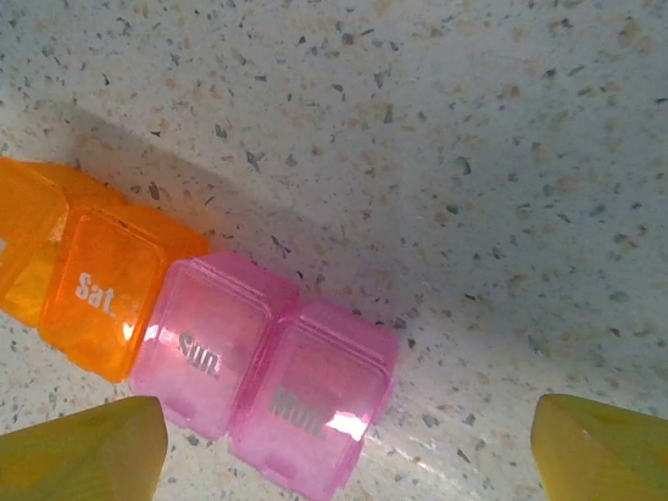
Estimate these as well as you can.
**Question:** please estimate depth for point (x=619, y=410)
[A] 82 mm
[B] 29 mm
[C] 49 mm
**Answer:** [A]

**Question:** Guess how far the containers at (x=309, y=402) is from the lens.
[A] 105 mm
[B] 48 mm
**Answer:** [A]

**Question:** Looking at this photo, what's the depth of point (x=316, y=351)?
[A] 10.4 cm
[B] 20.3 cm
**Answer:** [A]

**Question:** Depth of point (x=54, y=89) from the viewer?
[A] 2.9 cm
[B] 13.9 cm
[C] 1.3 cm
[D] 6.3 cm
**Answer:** [B]

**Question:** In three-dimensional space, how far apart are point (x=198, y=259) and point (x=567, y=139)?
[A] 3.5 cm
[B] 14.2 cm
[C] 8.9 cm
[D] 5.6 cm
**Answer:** [C]

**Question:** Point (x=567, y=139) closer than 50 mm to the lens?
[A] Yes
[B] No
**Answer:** [B]

